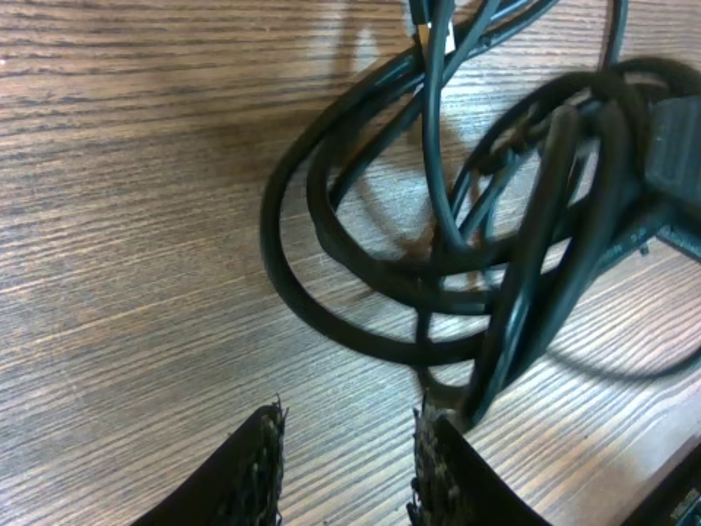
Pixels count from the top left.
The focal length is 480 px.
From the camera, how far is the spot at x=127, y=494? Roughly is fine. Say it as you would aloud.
One hundred forty-one millimetres

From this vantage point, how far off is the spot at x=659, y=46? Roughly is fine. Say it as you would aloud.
Two hundred fifty-two millimetres

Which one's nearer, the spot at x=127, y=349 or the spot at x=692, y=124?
The spot at x=692, y=124

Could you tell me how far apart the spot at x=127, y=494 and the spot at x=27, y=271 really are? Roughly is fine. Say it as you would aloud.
Seventy-four millimetres

